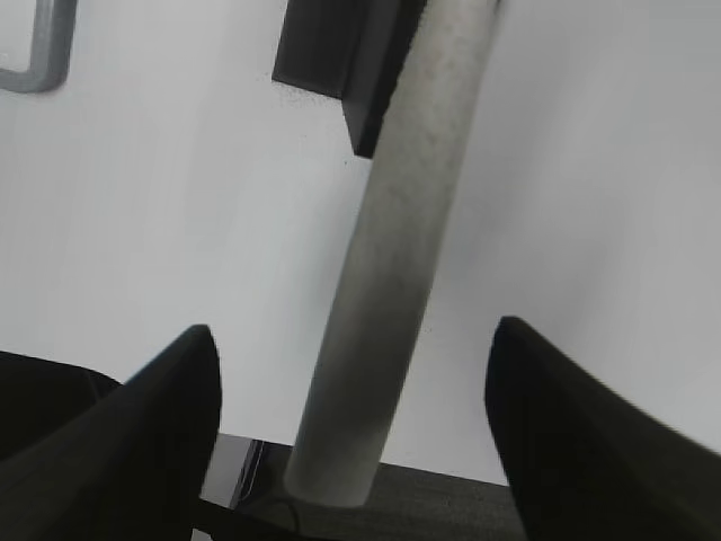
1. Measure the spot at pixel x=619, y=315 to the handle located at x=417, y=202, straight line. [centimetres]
22.5 centimetres
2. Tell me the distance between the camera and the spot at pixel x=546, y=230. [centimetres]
26.7 centimetres
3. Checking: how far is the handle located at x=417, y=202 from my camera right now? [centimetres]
10.5 centimetres
